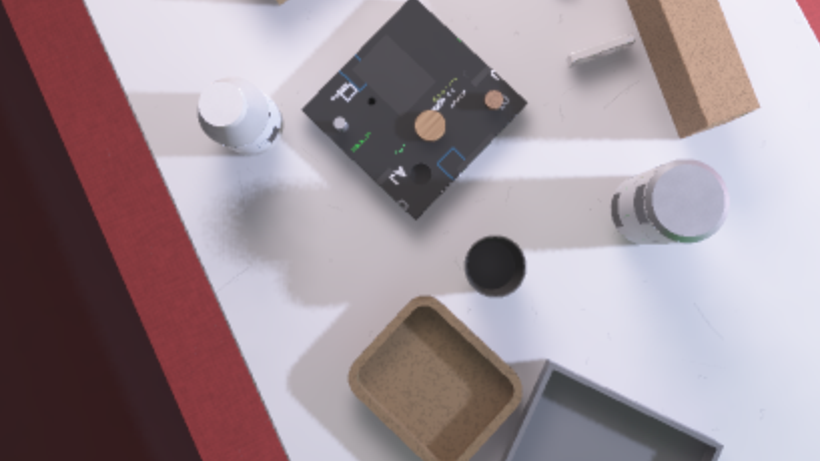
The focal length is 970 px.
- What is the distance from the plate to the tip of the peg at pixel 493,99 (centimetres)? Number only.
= 1.1
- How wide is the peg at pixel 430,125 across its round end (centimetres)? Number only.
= 2.3
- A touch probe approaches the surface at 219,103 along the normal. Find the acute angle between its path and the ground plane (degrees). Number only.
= 90
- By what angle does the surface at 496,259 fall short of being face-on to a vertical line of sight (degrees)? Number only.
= 1
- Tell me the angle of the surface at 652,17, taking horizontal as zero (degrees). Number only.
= 90
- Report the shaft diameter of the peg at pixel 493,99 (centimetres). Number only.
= 1.3
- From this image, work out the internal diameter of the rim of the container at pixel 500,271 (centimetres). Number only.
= 4.1
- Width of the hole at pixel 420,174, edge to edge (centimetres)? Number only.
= 1.6
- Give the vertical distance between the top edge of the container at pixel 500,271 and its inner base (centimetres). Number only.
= 5.9
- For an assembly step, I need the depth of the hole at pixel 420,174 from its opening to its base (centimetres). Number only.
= 0.6
